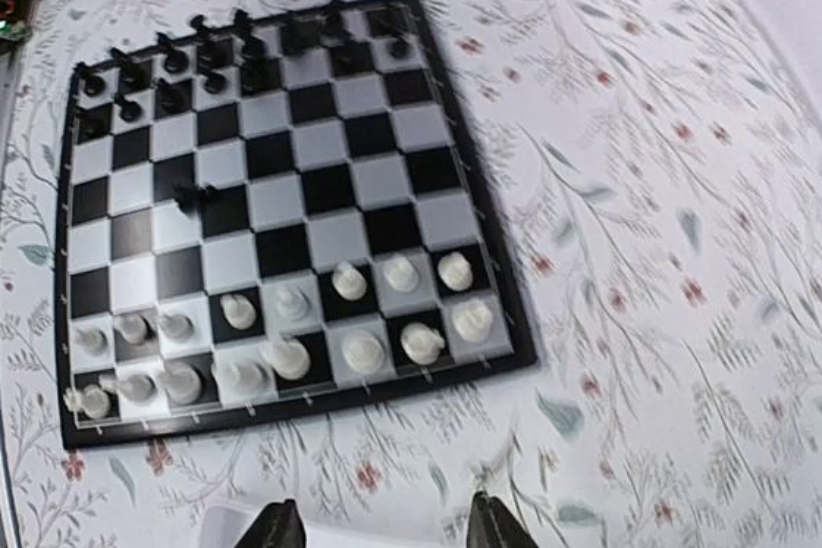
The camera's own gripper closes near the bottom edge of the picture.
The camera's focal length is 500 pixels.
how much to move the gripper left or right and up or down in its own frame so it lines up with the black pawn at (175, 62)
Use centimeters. Left 14.3 cm / up 8.3 cm.
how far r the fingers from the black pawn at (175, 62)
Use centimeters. 33.2 cm.
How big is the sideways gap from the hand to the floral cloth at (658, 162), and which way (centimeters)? Right 20.3 cm.
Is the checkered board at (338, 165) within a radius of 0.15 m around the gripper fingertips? No.
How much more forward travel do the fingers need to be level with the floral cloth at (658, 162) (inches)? 9.9 in.
